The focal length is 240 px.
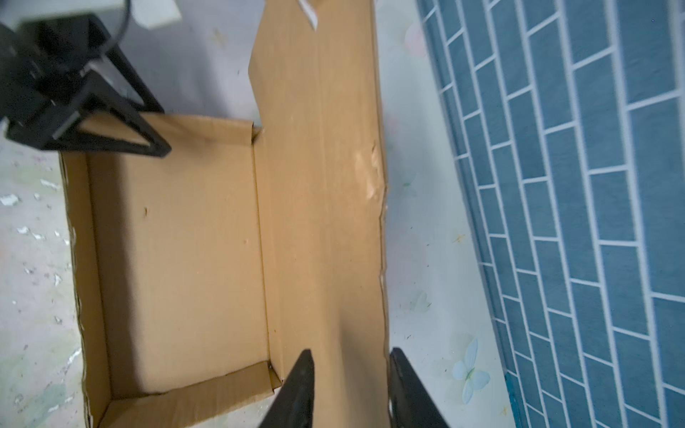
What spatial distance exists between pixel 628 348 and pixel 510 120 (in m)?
0.354

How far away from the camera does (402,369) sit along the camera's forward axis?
7.7cm

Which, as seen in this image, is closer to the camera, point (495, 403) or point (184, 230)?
point (184, 230)

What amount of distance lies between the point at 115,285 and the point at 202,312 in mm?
87

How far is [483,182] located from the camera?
46.0 cm

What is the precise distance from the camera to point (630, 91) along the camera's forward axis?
0.268m

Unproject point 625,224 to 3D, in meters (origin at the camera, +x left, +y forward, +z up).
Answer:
(-0.350, 0.305, 0.001)

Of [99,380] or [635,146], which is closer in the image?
[99,380]

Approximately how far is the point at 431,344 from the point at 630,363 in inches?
10.71

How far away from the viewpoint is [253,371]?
29.9 cm

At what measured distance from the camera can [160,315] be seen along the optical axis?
0.268 metres

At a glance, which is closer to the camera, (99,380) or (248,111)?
(99,380)

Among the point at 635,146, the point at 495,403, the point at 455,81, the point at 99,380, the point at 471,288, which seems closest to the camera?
the point at 99,380

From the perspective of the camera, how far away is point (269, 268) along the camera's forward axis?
11.73 inches

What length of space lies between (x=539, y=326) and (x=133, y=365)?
61.9 cm

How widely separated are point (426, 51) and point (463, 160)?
7.87 inches

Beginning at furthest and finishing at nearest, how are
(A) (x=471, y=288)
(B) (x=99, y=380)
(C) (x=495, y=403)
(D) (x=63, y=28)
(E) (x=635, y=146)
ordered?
(C) (x=495, y=403)
(A) (x=471, y=288)
(E) (x=635, y=146)
(B) (x=99, y=380)
(D) (x=63, y=28)

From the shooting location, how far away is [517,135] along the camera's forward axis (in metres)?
0.382

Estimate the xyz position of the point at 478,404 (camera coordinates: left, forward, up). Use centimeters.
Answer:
(-26.4, 49.0, -34.3)

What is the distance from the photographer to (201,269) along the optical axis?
284mm

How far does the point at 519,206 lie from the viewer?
1.358 ft

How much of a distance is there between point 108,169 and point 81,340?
0.506 feet

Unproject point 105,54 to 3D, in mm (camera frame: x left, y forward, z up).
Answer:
(200, 200, 132)
